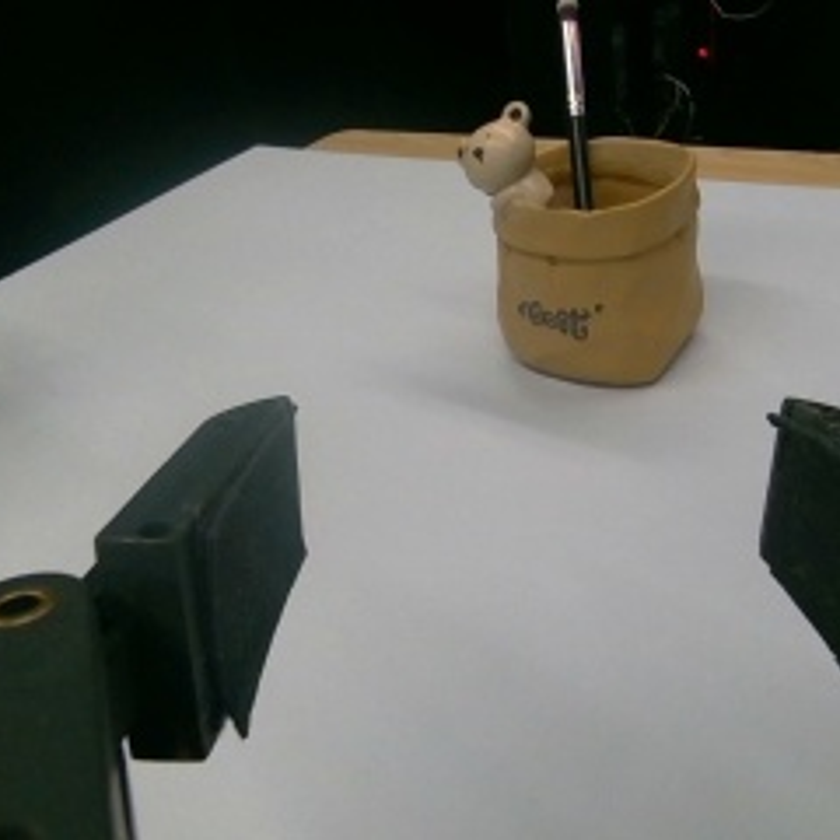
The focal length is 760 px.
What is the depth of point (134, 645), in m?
0.071
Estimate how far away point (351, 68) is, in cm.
107.3
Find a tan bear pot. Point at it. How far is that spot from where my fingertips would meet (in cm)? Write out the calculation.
Where the fingertips would meet: at (527, 464), depth ≈ 11.2 cm
Tan bear pot: at (600, 271), depth ≈ 27.3 cm
Ahead = object depth − fingertip depth = 27.3 − 11.2 = 16.1 cm
Right of the fingertips ≈ 3.9 cm
Down from the fingertips ≈ -6.0 cm
Straight-line distance = √(ahead² + right² + down²) = √(16.1² + 3.9² + (-6.0)²) = 17.6 cm
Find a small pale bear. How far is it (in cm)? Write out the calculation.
Pixel: (498, 148)
Edge pixels: (466, 171), (533, 152)
Size in pixels = √((533 − 466)² + (171 − 152)²) = 70 px
Actual size ≈ 2.5 cm
Depth = focal length × actual size ÷ size in pixels = 760 × 2.5 ÷ 70 = 27.1 cm
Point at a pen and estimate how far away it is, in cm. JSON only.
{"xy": [568, 50], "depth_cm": 30.3}
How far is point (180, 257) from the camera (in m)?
0.522
